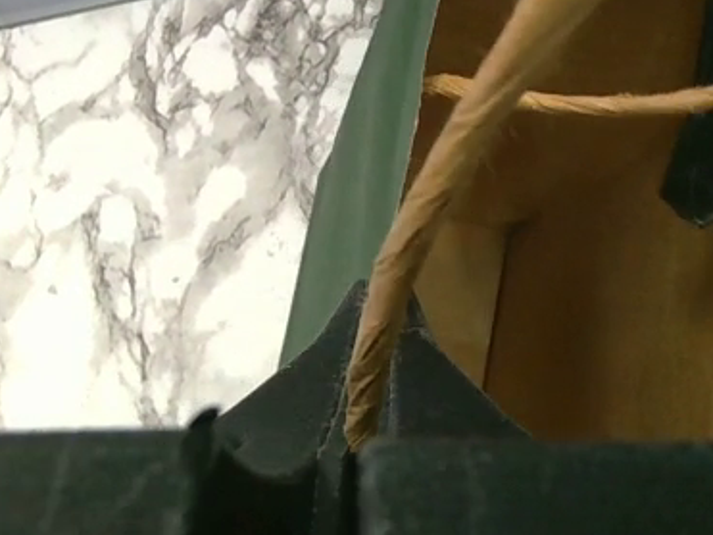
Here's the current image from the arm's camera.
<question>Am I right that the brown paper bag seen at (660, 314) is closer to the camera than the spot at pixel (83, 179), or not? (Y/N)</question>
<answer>Y</answer>
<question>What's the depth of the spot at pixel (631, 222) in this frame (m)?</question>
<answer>It's about 0.240 meters away.</answer>
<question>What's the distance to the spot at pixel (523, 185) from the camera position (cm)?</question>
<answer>Roughly 25.9 centimeters.</answer>
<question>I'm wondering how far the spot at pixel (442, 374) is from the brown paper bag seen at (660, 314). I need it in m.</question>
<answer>I get 0.154 meters.</answer>
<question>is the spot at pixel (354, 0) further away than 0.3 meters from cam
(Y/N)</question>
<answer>Y</answer>
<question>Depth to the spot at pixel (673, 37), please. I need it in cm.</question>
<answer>Depth: 19.9 centimeters.</answer>
